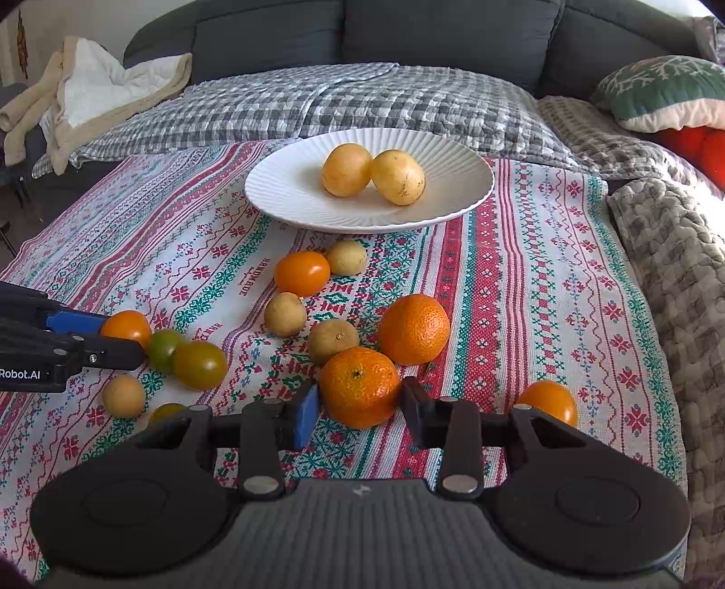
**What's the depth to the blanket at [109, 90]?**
0.781 meters or so.

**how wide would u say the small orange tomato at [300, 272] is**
Looks like 0.036 meters.

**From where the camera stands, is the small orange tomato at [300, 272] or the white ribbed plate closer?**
The small orange tomato is closer to the camera.

